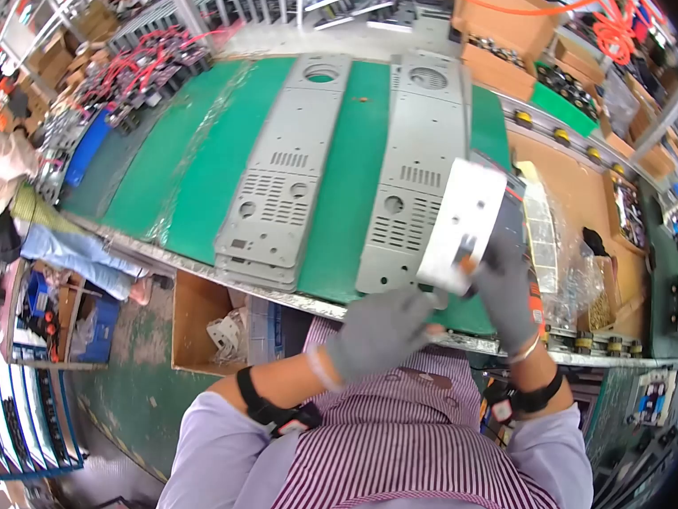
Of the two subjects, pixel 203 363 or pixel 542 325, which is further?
pixel 203 363

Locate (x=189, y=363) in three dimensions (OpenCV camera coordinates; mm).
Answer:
(-494, 374, 765)

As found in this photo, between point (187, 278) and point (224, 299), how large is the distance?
0.903ft

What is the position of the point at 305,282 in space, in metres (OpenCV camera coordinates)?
(-0.053, 0.045, 0.438)

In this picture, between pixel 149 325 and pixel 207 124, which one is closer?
pixel 207 124

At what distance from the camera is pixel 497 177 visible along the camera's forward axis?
251mm

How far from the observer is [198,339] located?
0.845m

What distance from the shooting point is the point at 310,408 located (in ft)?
0.979

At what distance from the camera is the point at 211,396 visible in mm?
256

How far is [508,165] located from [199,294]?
1.039m

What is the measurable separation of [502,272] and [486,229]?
50 mm

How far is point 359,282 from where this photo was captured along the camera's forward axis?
15.59 inches

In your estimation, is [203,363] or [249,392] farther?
[203,363]

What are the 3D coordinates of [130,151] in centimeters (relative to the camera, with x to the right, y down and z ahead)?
(-58.3, -28.9, 56.2)

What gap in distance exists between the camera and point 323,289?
1.458 feet

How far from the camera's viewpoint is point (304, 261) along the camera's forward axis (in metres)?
0.444

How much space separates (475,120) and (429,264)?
1.410 feet

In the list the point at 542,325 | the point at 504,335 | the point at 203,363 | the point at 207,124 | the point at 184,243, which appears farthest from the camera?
the point at 203,363

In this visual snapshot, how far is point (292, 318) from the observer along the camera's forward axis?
0.608 m

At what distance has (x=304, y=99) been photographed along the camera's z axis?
20.57 inches

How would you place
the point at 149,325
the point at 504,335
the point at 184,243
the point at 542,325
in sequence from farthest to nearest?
the point at 149,325 > the point at 184,243 > the point at 542,325 > the point at 504,335

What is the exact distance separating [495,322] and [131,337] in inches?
65.51

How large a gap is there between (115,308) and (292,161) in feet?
5.064
